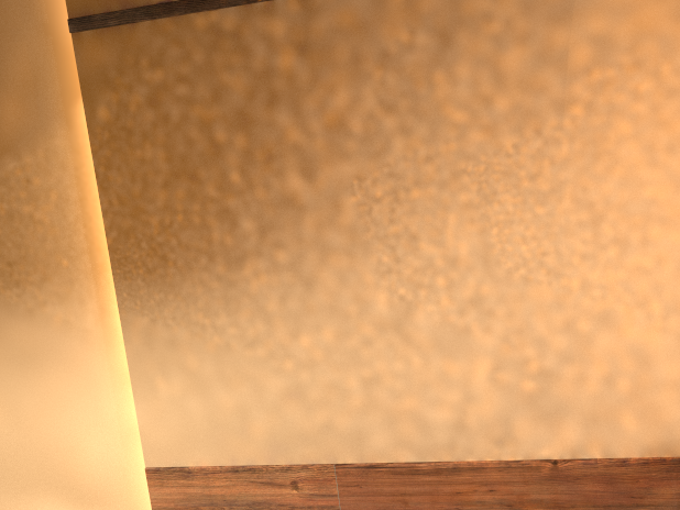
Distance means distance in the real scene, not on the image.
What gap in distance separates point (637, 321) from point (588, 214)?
15.5 inches

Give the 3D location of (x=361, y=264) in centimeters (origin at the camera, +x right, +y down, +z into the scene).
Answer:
(8, 3, 347)

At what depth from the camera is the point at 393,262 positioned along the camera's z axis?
3427 mm

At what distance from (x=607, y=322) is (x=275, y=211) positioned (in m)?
1.24

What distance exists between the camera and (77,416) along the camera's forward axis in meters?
4.05

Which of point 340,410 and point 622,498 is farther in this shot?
point 340,410

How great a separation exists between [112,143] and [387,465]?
157cm

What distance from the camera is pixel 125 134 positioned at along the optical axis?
370 cm

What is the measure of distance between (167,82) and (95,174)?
0.47 m

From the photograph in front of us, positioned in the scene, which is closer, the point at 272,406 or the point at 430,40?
the point at 430,40

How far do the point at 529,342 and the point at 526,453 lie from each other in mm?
404

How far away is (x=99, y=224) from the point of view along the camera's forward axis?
152 inches

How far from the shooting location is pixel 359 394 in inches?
140

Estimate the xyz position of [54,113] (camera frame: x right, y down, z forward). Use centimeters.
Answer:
(-109, -54, 386)

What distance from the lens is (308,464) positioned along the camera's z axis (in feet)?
12.0

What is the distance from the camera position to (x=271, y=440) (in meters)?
3.71

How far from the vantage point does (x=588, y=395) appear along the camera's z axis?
10.7 feet

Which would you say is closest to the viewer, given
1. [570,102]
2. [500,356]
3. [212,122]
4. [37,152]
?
[570,102]

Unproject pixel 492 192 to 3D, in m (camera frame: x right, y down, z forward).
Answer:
(0.51, -0.21, 3.27)

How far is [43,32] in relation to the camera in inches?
150

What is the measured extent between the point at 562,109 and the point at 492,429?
114cm

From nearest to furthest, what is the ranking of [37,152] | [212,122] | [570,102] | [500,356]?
1. [570,102]
2. [500,356]
3. [212,122]
4. [37,152]

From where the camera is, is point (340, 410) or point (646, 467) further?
point (340, 410)
